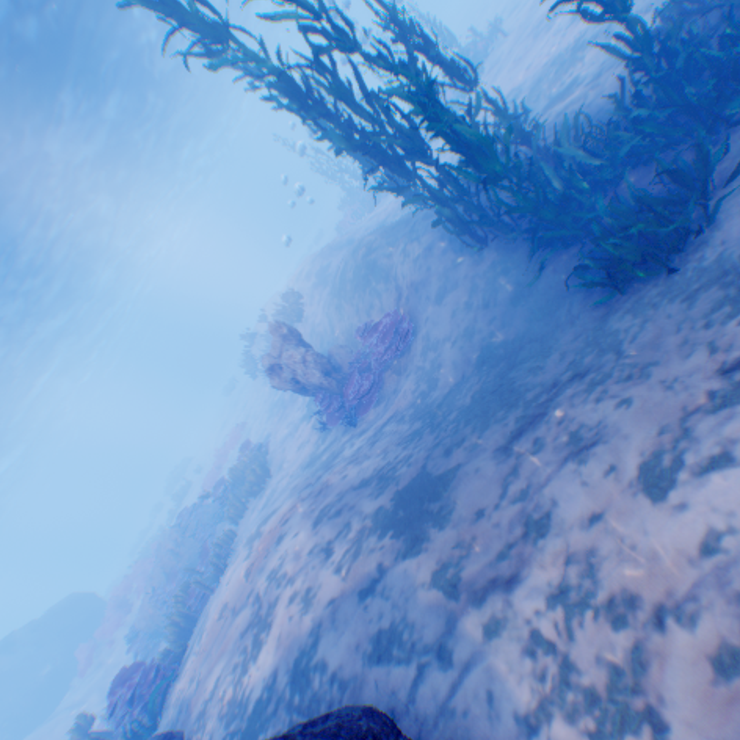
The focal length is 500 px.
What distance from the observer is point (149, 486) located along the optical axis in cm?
8151

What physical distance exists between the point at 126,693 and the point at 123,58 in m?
23.3

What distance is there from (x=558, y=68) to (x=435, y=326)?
8.32m

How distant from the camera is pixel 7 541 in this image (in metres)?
71.3

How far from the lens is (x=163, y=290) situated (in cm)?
7637

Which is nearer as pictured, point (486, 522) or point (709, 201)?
point (486, 522)

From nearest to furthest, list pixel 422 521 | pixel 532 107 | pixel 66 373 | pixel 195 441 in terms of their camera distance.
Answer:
1. pixel 422 521
2. pixel 532 107
3. pixel 66 373
4. pixel 195 441

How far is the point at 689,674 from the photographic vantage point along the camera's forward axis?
2866 mm

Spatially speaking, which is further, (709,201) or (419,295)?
(419,295)

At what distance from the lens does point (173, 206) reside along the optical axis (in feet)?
158

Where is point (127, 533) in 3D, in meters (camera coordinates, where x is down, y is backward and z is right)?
(21.92, -68.37, -32.07)

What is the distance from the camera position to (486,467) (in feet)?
18.6

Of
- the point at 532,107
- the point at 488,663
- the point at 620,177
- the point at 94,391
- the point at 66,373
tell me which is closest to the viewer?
the point at 488,663

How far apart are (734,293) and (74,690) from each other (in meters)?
29.4

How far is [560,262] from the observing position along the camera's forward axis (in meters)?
8.20

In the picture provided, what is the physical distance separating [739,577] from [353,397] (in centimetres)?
1025

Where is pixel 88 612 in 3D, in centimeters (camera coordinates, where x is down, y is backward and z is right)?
(1462, -3094, -1684)

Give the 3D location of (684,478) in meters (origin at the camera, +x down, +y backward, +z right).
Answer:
(0.80, -3.54, 2.31)

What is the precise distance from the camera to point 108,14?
18802 millimetres

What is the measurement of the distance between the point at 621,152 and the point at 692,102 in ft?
3.34

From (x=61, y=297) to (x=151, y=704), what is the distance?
29.1 meters

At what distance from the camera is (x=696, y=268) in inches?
213

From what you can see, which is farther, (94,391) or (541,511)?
(94,391)
